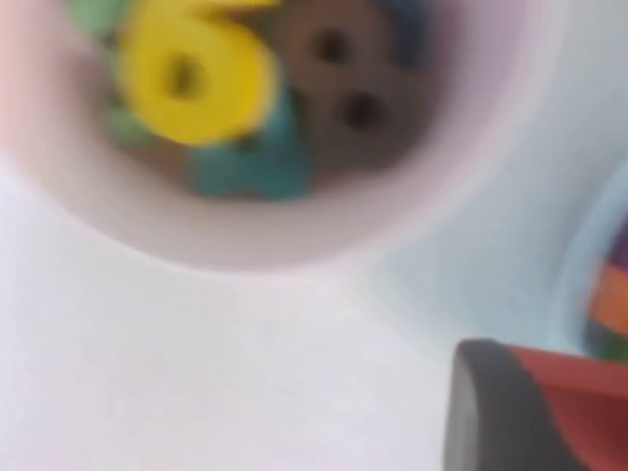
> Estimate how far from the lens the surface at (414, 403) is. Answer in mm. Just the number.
239
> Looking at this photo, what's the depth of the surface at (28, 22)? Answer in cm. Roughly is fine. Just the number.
20
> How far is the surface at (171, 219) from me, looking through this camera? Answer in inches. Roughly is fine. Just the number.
8
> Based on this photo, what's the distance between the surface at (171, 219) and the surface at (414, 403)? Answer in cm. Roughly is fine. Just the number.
8
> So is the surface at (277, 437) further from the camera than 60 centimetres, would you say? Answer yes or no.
No.
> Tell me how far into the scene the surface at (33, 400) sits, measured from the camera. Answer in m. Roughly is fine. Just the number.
0.24
